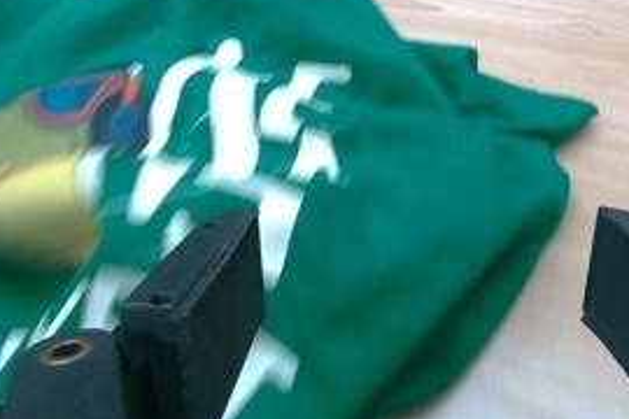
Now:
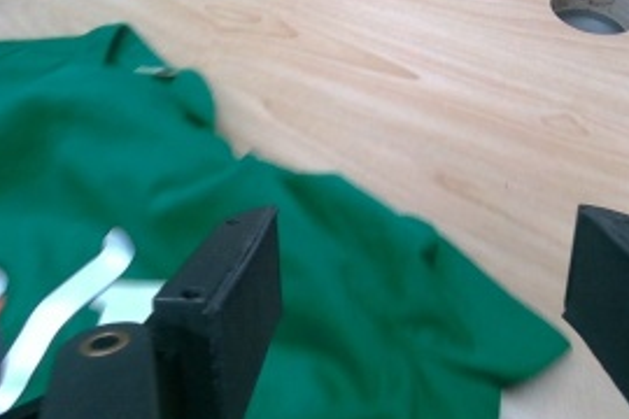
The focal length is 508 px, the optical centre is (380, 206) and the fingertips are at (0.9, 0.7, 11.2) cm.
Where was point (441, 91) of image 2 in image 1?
[464, 17]
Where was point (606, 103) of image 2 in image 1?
[617, 10]
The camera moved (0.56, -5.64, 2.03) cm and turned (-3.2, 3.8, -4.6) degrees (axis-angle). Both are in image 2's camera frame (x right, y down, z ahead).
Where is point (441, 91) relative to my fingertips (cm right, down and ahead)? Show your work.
In image 1: (464, 17)
Lens distortion: small
With the camera's turn undone = (464, 17) rotated by (3.2, -3.8, 4.6) degrees = (447, -8)
Parallax in y = -8 − 91 = -99 px
Pixels from centre = -8 − 206 = -214 px
Depth = (focal length × move down − pixels from centre × move ahead) / parallax = (508 × (-5.64) − (-214) × 2.03) / (-99) = (-2865.12 − (-434.42)) / (-99) = -2430.7 / (-99) = 24.6 cm
Right of the camera = (x − centre x) × depth / focal length = (441 − 380) × 24.6 / 508 = 3.0 cm
Down from the camera = (y − centre y) × depth / focal length = (91 − 206) × 24.6 / 508 = -5.6 cm
Offset = (right, down, depth) − fingertips = (3.0, -5.6, 24.6) − (0.9, 0.7, 11.2) = (2.1, -6.3, 13.4) cm
Would closing now pinch that exact spot? no
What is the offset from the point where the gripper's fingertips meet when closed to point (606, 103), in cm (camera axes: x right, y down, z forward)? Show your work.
In image 1: (617, 10)
Lens distortion: small
With the camera's turn undone = (617, 10) rotated by (3.2, -3.8, 4.6) degrees = (598, 1)
Parallax in y = 1 − 103 = -102 px
Pixels from centre = 1 − 206 = -205 px
Depth = (focal length × move down − pixels from centre × move ahead) / parallax = (508 × (-5.64) − (-205) × 2.03) / (-102) = (-2865.12 − (-416.15)) / (-102) = -2448.97 / (-102) = 24.0 cm
Right of the camera = (x − centre x) × depth / focal length = (606 − 380) × 24.0 / 508 = 10.7 cm
Down from the camera = (y − centre y) × depth / focal length = (103 − 206) × 24.0 / 508 = -4.9 cm
Offset = (right, down, depth) − fingertips = (10.7, -4.9, 24.0) − (0.9, 0.7, 11.2) = (9.8, -5.6, 12.8) cm
Would closing now pinch that exact spot? no
